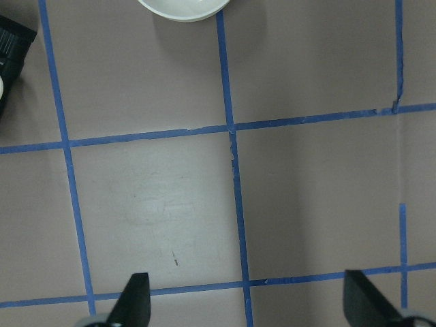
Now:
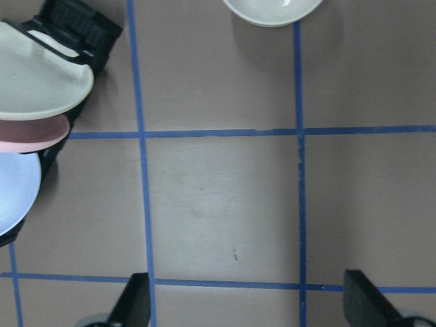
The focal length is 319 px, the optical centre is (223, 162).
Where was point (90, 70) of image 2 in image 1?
[0, 79]
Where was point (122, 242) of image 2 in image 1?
[55, 260]
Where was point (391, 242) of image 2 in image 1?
[329, 231]
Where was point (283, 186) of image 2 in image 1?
[219, 185]
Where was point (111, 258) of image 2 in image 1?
[45, 278]
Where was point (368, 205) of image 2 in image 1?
[303, 196]
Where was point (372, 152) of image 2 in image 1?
[302, 143]
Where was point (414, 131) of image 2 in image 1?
[340, 120]
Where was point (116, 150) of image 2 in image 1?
[39, 162]
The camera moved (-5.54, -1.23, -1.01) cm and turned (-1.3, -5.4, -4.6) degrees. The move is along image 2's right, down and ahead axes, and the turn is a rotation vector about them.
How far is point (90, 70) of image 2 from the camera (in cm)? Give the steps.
Match in image 1: (0, 79)
Lens distortion: small
Without the rotation = (0, 79) rotated by (1.3, 5.4, 4.6) degrees = (48, 61)
Disparity in x = 48 - 90 = -42 px
Pixels from centre = 48 - 223 = -175 px
Depth = (focal length * move right - pixels from centre * move ahead) / disparity = (319 * (-5.54) - (-175) * (-1.01)) / (-42) = (-1767.26 - 176.75) / (-42) = -1944.01 / (-42) = 46.3 cm
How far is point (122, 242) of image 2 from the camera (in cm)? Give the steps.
Match in image 1: (55, 260)
Lens distortion: small
Without the rotation = (55, 260) rotated by (1.3, 5.4, 4.6) degrees = (86, 236)
Disparity in x = 86 - 122 = -36 px
Pixels from centre = 86 - 223 = -137 px
Depth = (focal length * move right - pixels from centre * move ahead) / disparity = (319 * (-5.54) - (-137) * (-1.01)) / (-36) = (-1767.26 - 138.37) / (-36) = -1905.63 / (-36) = 52.9 cm
